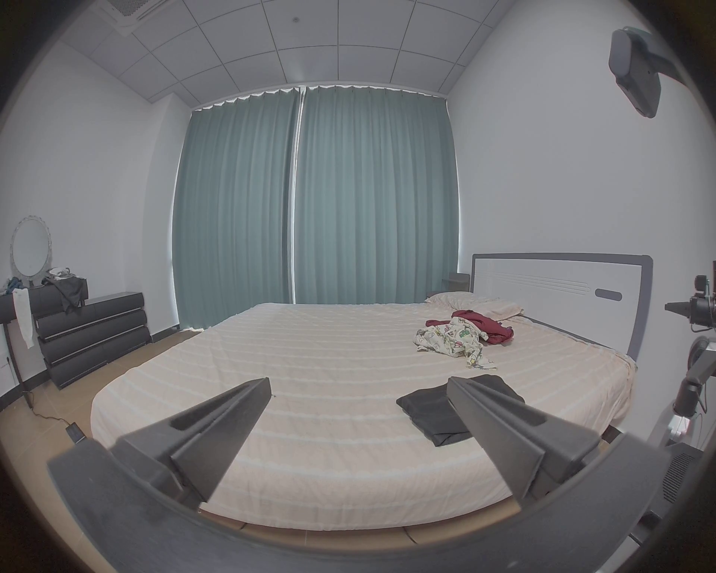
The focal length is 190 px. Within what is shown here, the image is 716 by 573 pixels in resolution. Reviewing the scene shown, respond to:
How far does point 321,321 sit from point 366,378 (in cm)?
65.0

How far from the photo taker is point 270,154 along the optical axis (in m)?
1.708

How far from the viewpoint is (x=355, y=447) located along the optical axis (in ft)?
1.072

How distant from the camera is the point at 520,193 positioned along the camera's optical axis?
3.419 ft

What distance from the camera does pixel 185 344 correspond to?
2.271 feet

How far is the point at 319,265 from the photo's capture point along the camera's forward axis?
6.255 feet

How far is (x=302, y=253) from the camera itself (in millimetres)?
1878

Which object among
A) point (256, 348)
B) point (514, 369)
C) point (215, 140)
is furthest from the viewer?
point (215, 140)

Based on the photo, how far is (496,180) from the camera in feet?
4.191

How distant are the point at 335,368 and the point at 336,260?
1387 millimetres

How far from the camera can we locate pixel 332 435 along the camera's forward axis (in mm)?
356

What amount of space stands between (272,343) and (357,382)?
1.527 feet

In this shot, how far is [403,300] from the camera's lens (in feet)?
6.637

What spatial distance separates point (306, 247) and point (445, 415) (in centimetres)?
179.6

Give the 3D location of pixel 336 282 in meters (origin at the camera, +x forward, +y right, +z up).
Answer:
(1.942, -0.213, 0.039)

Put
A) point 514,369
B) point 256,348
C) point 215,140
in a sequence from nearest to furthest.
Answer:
point 514,369
point 256,348
point 215,140

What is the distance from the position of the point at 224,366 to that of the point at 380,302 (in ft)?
5.213

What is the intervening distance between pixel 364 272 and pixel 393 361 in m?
1.326

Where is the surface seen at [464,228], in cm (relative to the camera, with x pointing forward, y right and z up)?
(184.0, 113.7, 61.3)

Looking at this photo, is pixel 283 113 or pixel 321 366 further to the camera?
pixel 283 113

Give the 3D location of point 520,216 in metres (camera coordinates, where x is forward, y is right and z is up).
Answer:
(1.089, 1.171, 0.503)

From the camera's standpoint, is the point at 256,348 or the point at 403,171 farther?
the point at 403,171
